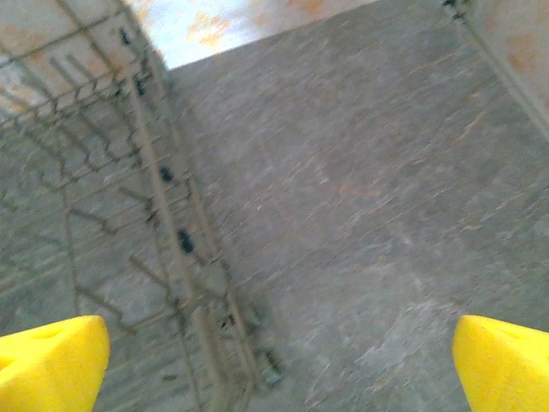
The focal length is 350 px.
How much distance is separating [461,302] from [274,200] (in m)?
0.196

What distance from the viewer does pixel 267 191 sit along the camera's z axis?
1.227 ft

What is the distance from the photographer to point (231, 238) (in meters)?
0.360

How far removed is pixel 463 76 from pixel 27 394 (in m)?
0.452

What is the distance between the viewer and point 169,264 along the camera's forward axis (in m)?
0.361

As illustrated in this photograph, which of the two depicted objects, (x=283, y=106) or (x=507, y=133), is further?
(x=283, y=106)

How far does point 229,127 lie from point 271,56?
123 mm

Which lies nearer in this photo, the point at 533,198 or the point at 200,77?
the point at 533,198

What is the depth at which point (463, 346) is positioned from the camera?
89 millimetres

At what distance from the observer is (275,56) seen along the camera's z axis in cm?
46.0

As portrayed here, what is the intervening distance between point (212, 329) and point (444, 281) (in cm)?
21.7

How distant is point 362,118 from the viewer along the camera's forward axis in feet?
1.278

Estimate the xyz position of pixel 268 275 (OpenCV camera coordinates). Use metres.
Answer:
(-0.006, 0.066, 0.335)

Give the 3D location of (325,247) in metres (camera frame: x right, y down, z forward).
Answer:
(0.049, 0.040, 0.335)

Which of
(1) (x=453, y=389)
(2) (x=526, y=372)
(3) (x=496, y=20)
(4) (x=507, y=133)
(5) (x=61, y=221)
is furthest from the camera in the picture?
(3) (x=496, y=20)

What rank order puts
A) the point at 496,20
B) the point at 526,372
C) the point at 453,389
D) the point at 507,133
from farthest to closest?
the point at 496,20 > the point at 507,133 > the point at 453,389 > the point at 526,372

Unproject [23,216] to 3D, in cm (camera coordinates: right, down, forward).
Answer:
(-30.9, 1.3, 42.9)

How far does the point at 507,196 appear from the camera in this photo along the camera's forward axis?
0.321 metres

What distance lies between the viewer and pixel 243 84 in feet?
1.473

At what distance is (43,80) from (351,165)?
1.388 ft

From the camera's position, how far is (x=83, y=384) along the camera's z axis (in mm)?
84

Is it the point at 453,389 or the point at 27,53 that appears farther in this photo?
the point at 27,53

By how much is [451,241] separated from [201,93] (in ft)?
1.135
